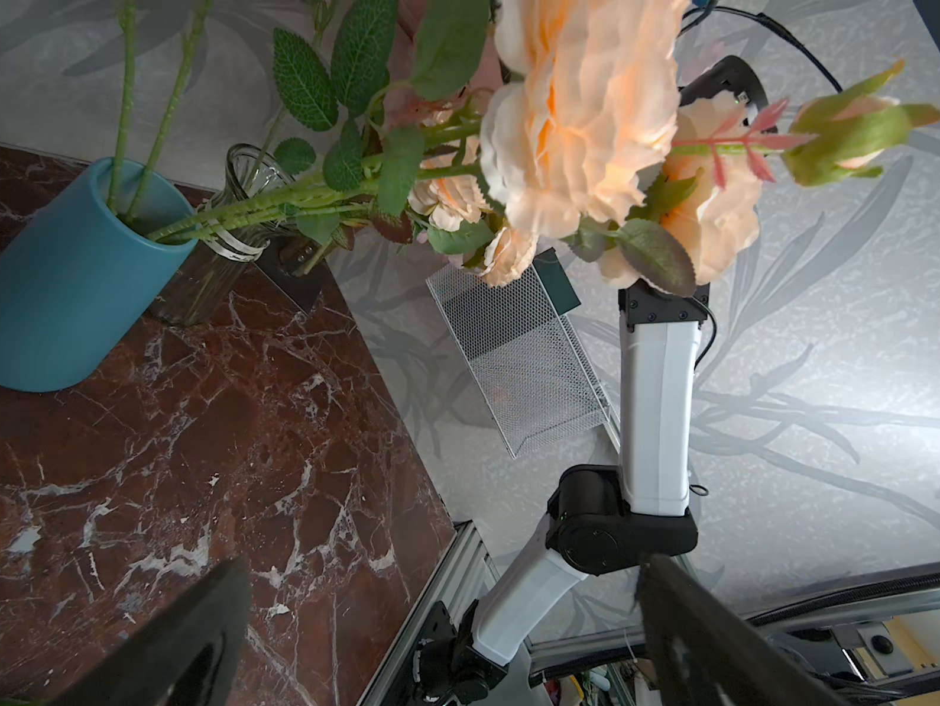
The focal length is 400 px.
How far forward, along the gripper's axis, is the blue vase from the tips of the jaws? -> 20.8 cm
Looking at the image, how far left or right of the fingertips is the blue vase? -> left 26.0 cm
